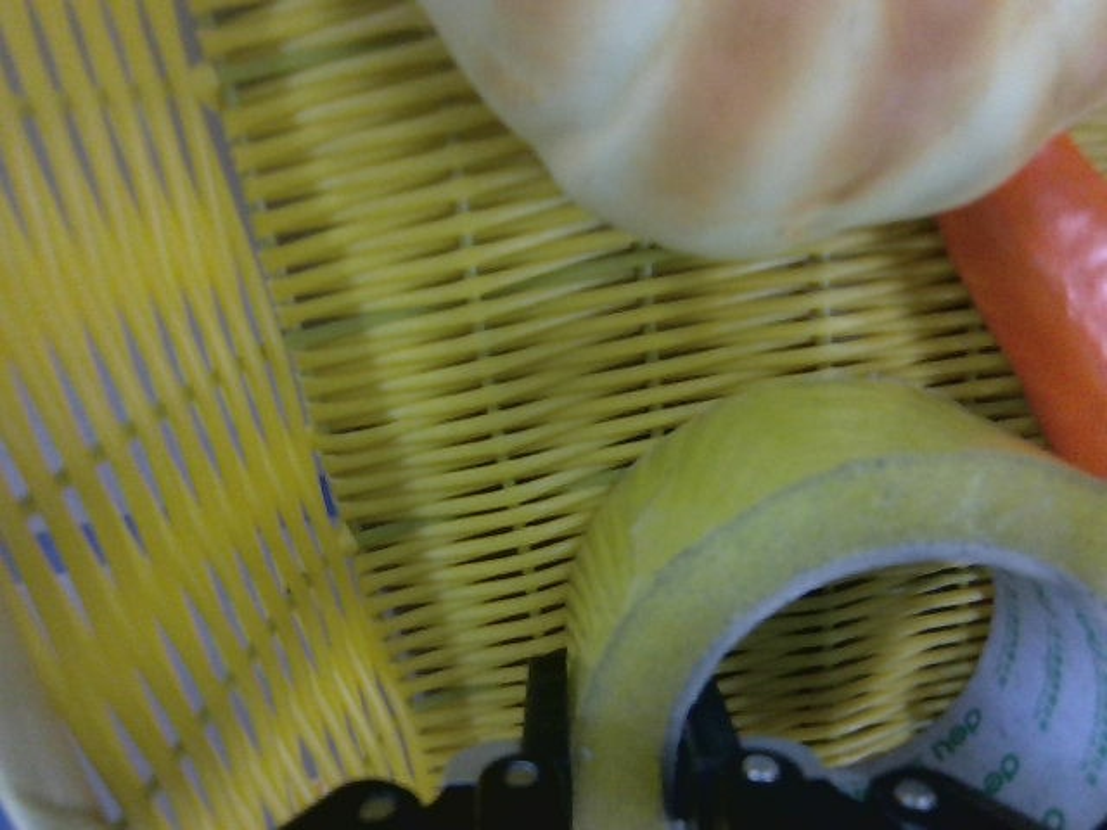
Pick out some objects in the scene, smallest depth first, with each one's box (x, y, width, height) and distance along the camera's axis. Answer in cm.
- red pepper: [939, 137, 168, 339], 13.8 cm
- yellow woven basket: [0, 0, 1036, 830], 15.3 cm

